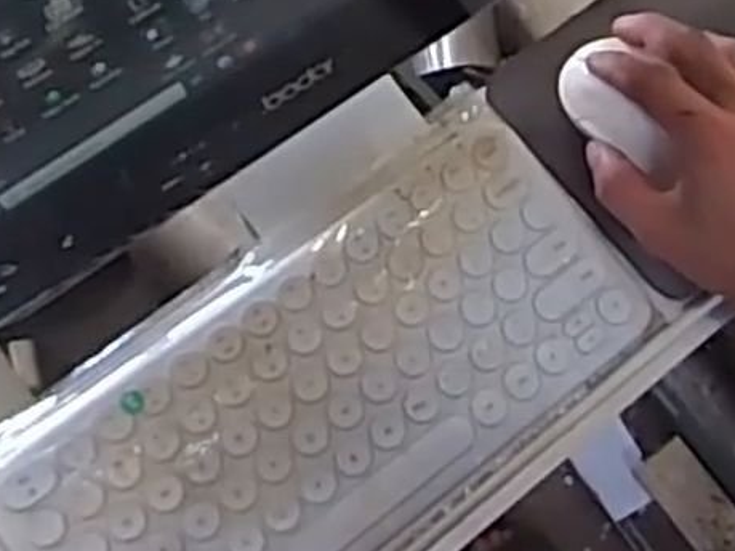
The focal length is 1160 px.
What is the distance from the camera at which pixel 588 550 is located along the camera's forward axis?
161.2cm

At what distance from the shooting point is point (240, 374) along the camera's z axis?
0.537 metres

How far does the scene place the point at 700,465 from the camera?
5.153 feet

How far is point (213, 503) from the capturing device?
52.5 centimetres

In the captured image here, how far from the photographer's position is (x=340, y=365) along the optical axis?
537mm

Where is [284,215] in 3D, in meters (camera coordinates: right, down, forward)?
(-0.039, -0.030, 0.581)

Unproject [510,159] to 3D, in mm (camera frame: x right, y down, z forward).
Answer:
(70, -56, 556)

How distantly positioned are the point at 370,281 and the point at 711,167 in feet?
0.542

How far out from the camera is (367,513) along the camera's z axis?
1.712ft

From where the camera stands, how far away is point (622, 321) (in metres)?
0.537

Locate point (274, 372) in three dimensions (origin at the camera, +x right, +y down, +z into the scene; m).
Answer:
(-0.039, 0.043, 0.537)

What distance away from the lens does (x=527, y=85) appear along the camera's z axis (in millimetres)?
581

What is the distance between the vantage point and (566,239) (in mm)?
547

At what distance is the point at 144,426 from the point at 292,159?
0.143 meters

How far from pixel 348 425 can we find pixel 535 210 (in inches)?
5.24
